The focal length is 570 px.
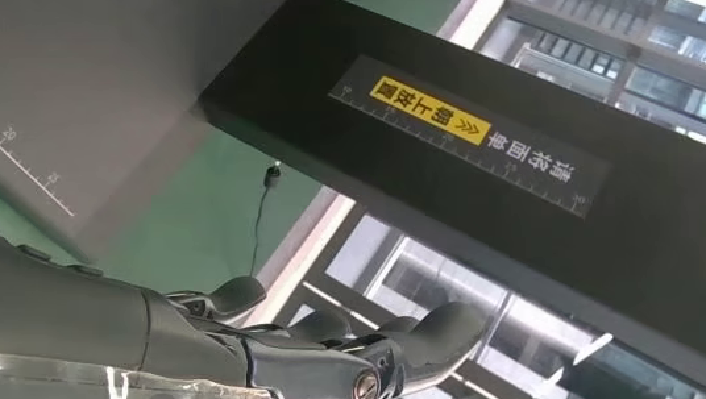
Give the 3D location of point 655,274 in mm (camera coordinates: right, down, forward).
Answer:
(168, 42, 324)

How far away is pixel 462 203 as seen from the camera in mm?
360

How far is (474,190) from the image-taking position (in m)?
0.36

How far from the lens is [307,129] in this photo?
393 millimetres

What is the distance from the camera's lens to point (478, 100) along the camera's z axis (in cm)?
39.1

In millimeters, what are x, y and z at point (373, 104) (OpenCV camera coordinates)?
(14, -67, 397)

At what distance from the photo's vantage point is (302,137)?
0.39 meters

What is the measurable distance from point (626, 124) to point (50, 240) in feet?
1.24

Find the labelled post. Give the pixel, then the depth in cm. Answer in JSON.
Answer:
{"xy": [510, 162], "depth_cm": 36.7}

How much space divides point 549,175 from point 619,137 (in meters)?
0.05

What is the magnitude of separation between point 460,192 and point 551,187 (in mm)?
55

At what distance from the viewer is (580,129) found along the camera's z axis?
37.2 centimetres

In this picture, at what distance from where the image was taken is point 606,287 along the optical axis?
12.77 inches

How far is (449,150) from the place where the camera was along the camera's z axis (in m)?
0.38

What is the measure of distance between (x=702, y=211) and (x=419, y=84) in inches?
7.52
